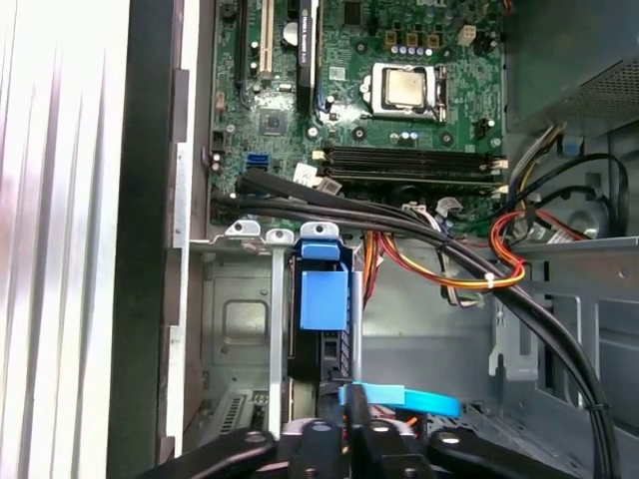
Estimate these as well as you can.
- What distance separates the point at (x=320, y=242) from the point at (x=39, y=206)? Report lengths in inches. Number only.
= 10.7
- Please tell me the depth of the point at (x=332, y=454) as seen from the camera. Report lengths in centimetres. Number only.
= 9.6
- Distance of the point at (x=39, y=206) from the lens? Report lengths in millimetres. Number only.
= 320
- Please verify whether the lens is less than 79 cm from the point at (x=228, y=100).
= yes
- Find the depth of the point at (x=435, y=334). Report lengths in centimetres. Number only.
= 33.8
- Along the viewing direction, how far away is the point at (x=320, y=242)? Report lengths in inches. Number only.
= 7.0
